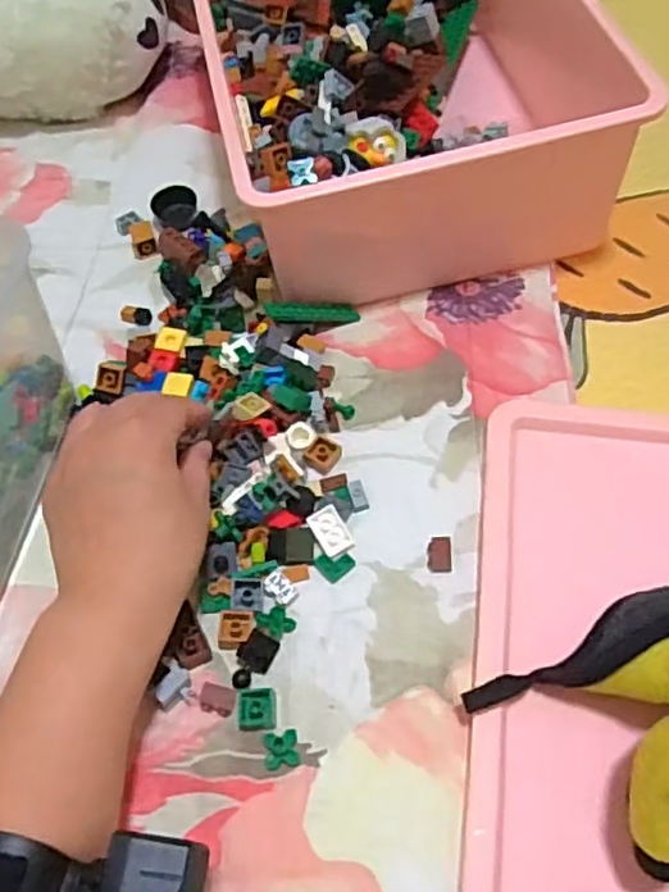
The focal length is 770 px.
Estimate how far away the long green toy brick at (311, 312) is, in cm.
49.5
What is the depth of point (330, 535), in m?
0.406
